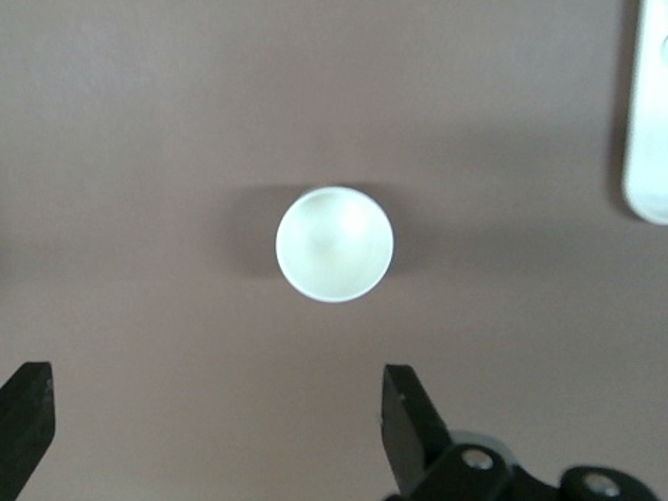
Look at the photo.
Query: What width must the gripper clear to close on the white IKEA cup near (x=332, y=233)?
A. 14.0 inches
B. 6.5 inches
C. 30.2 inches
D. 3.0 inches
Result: D
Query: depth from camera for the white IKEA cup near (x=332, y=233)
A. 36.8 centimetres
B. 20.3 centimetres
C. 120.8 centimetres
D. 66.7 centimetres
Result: A
